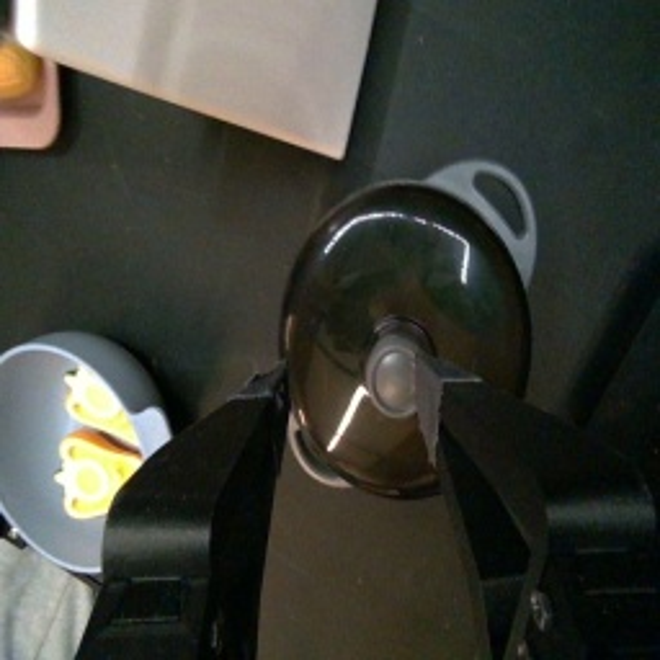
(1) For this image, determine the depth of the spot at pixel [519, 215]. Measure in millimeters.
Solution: Looks like 236 mm.
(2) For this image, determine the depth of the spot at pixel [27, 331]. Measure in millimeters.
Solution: Looks like 324 mm.
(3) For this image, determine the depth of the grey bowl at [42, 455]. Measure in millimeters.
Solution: Looks like 327 mm.
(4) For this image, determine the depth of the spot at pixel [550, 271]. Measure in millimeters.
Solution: Looks like 240 mm.
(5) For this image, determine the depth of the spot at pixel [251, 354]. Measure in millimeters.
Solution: Looks like 291 mm.
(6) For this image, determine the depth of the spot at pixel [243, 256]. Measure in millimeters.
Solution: Looks like 276 mm.
